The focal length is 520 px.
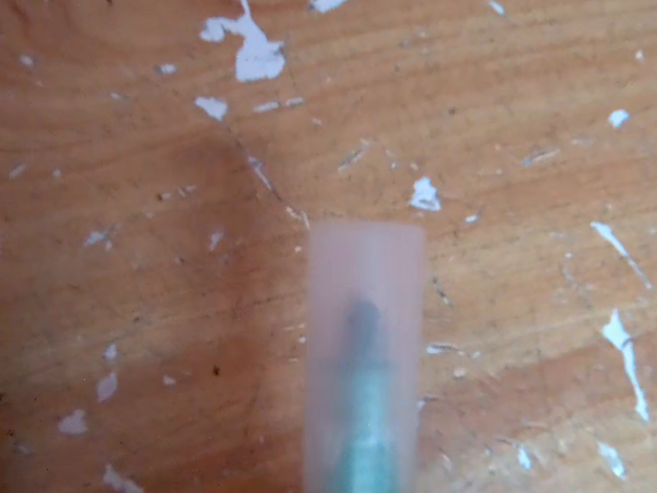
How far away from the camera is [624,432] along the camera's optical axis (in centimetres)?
10.8

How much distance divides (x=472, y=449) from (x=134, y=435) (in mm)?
67

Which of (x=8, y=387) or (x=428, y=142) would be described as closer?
(x=8, y=387)

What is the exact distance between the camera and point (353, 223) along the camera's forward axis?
0.352 feet

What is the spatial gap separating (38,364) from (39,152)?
1.46 inches

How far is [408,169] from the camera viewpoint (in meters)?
0.111

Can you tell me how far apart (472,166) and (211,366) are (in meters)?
0.067

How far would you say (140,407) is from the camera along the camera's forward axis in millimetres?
95

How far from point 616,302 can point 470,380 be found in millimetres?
38

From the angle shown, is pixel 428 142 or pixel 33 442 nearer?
pixel 33 442

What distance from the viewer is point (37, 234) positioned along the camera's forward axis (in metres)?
0.098

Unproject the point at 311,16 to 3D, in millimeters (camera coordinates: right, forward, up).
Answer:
(-3, 114, 44)

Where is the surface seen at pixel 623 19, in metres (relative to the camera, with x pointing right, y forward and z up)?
(0.069, 0.126, 0.049)

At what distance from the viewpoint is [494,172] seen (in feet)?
0.374

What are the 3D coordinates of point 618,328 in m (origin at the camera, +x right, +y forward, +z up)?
(0.064, 0.112, -0.017)

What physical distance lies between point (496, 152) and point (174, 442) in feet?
0.285

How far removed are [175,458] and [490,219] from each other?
0.258 feet

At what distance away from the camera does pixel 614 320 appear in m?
0.112

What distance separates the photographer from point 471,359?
106 mm

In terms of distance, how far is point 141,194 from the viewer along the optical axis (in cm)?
10.2
